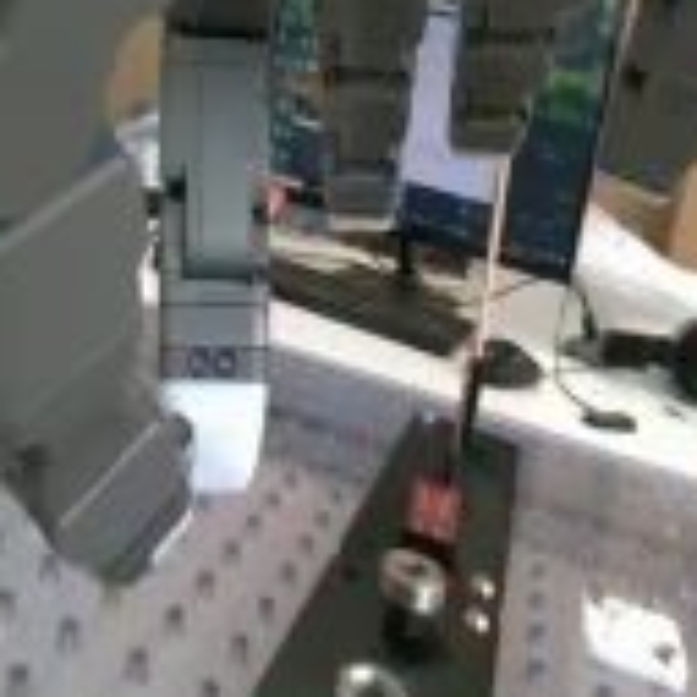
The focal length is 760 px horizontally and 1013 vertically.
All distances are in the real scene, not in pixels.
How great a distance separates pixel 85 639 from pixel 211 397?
0.128 m

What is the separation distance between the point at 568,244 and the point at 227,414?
40.82 inches

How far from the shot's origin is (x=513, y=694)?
257 mm

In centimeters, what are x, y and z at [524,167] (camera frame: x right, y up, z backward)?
(25.9, 20.1, -113.2)

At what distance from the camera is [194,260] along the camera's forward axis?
0.135 m

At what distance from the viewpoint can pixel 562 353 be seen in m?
1.137

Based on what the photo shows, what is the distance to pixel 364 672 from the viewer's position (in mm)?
203

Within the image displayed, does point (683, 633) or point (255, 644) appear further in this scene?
point (683, 633)

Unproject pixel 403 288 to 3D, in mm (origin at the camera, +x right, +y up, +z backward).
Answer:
(88, 72, -1226)

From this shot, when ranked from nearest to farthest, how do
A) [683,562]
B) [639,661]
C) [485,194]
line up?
[639,661]
[683,562]
[485,194]

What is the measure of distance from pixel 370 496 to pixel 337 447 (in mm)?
65

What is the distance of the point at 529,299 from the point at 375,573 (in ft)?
3.396

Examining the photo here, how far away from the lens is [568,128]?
1112 mm

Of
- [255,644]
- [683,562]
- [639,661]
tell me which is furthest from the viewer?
[683,562]

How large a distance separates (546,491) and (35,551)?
28.0cm

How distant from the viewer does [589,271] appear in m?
1.168

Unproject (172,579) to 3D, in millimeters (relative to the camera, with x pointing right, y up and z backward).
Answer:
(-64, -64, -271)

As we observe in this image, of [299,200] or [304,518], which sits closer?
[304,518]

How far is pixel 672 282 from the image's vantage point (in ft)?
3.781

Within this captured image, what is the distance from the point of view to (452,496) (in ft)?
1.046

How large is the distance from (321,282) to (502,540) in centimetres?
79.9

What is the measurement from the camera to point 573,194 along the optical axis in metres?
1.107

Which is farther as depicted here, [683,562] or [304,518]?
[683,562]
